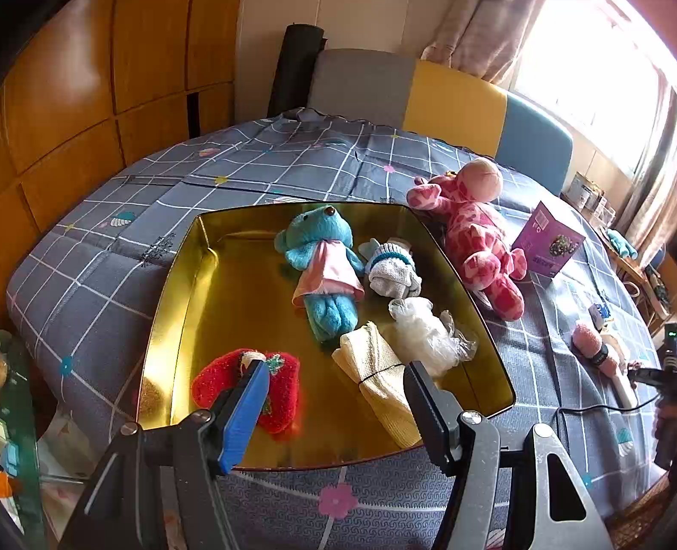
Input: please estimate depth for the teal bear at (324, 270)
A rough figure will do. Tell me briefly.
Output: 23 centimetres.
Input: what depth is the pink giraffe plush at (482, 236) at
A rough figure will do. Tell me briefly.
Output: Estimated at 27 centimetres.
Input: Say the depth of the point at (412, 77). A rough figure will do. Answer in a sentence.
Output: It's 73 centimetres away.
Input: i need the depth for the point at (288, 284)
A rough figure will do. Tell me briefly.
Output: 28 centimetres from the camera.
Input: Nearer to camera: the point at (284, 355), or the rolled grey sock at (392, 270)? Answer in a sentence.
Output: The point at (284, 355) is closer.
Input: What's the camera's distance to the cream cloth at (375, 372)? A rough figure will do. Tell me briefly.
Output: 19 centimetres.
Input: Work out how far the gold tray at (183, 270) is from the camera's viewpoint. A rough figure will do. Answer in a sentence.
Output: The camera is 24 centimetres from the gold tray at (183, 270).
